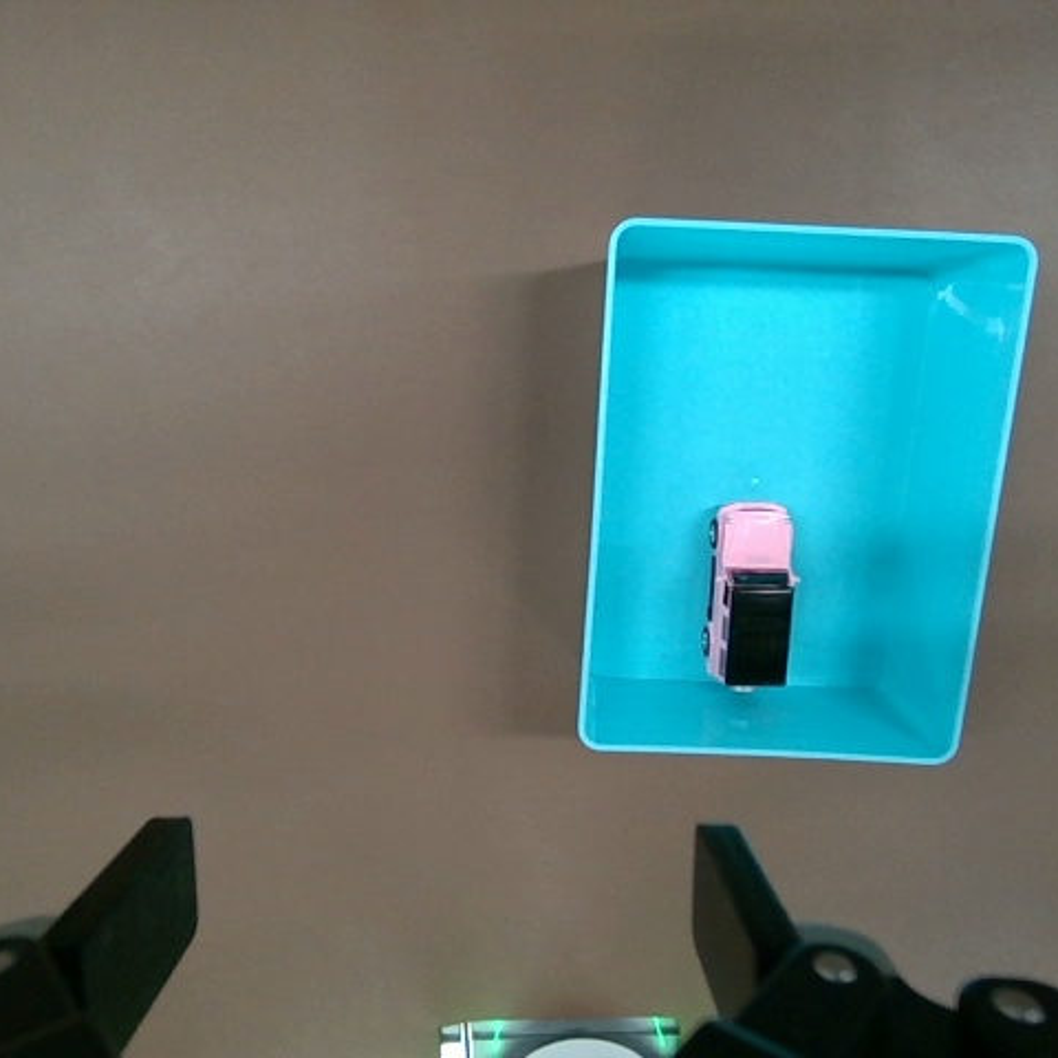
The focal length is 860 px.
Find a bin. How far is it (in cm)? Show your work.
Location: (772, 375)
Opposite edges: (593, 479), (996, 505)
Apparent size = √((996 − 593)² + (505 − 479)²) = 404 px
Actual size ≈ 25.5 cm
Distance from the camera = focal length × actual size / apparent size = 860 × 25.5 / 404 = 54.3 cm
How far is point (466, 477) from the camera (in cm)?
61.1
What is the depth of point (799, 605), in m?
0.630
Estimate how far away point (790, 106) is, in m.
0.558
